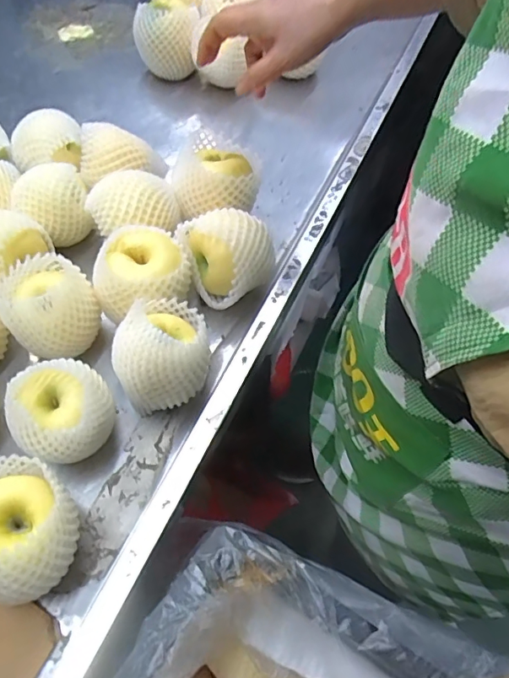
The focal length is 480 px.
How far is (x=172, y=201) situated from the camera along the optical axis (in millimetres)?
521

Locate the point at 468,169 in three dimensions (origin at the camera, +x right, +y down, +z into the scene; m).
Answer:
(0.089, -0.071, 0.225)

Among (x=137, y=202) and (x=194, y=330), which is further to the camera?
(x=137, y=202)

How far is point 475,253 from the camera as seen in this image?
223mm

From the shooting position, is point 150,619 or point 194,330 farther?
point 194,330

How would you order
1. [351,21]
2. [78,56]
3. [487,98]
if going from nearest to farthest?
1. [487,98]
2. [351,21]
3. [78,56]

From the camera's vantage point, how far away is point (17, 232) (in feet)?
1.51

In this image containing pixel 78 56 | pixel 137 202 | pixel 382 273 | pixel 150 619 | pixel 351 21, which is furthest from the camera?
pixel 78 56

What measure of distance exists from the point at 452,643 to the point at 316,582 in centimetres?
9.6

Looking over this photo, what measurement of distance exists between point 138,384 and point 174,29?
56.8 centimetres

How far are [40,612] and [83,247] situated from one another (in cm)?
39.0

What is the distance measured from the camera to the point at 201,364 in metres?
0.41

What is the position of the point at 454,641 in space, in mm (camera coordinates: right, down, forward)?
(133, 208, 334)

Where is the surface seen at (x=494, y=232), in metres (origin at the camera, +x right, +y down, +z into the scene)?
(0.097, -0.042, 0.217)

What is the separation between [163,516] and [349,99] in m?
0.62

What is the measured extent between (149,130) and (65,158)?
176 mm

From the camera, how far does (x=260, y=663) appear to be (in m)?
0.33

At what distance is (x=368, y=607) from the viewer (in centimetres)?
34.2

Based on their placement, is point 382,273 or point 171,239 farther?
point 171,239

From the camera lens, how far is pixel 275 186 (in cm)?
62.4

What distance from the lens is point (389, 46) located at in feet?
2.45

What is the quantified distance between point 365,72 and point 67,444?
654 mm

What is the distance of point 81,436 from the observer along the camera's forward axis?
367mm
